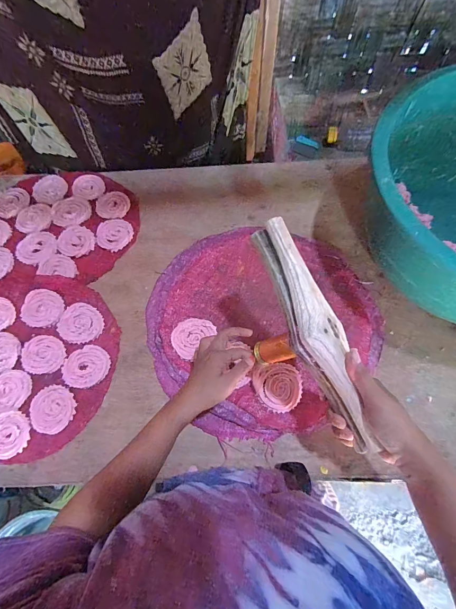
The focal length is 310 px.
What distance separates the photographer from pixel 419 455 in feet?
1.074

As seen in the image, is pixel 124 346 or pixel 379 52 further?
pixel 379 52

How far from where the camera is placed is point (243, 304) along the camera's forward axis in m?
0.576

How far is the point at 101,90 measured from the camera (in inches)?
24.36

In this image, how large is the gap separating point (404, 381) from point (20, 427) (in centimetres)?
62.8

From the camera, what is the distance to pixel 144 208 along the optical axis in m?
0.682

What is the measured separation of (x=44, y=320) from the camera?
0.557 metres

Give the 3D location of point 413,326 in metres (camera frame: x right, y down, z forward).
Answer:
(0.323, 0.042, 0.564)

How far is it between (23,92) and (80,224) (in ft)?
0.817

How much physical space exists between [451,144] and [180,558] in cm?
78.2

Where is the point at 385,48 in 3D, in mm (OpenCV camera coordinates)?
(330, -535, 723)

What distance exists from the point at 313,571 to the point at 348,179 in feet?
2.292

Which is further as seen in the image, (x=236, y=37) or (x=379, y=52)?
(x=379, y=52)

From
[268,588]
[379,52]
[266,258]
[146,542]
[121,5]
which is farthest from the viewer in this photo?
[379,52]

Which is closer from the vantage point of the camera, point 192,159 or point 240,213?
point 240,213

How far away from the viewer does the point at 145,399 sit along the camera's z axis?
0.507 meters

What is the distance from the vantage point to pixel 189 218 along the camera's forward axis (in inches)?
26.75

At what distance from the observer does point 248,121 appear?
2.408ft

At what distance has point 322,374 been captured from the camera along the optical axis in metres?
0.370

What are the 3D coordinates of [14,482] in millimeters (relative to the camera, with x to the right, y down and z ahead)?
(-327, 273, 443)

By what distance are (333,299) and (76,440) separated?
1.628 ft

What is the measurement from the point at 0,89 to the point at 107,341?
1.661ft

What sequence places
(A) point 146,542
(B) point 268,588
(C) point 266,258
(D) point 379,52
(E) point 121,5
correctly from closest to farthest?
(B) point 268,588
(A) point 146,542
(C) point 266,258
(E) point 121,5
(D) point 379,52
